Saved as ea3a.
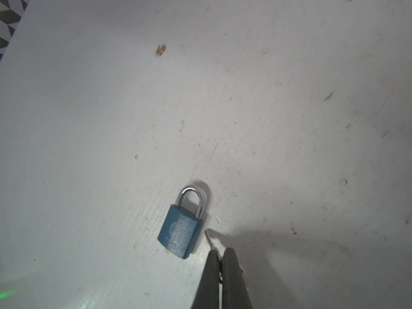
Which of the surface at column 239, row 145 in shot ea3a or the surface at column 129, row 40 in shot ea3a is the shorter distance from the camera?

The surface at column 239, row 145 in shot ea3a

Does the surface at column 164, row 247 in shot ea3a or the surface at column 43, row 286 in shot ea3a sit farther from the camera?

The surface at column 43, row 286 in shot ea3a

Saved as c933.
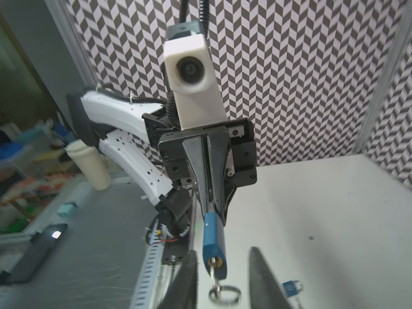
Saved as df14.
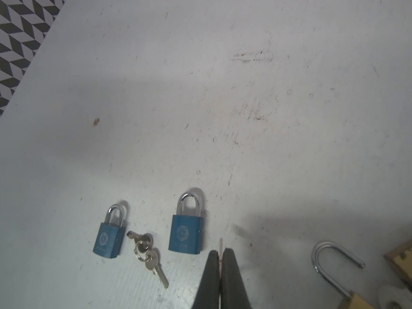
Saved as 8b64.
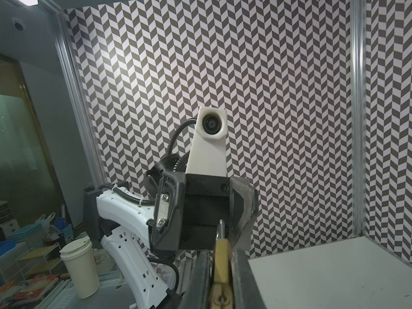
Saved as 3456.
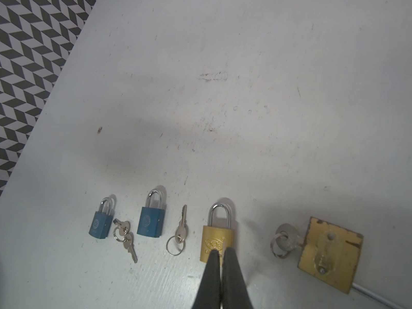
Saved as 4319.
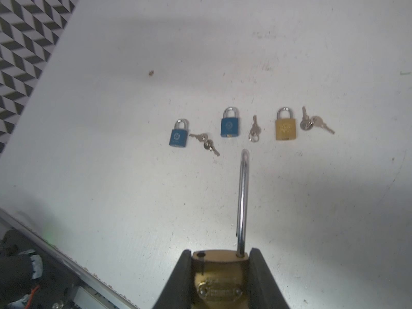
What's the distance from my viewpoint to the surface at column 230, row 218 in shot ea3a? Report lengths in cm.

10.4 centimeters

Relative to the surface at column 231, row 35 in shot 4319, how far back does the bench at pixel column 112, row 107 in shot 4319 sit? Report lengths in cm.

4.9 centimeters

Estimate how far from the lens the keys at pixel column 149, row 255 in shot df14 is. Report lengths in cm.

14.0 centimeters

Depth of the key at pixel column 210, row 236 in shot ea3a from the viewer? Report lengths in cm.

10.8 centimeters

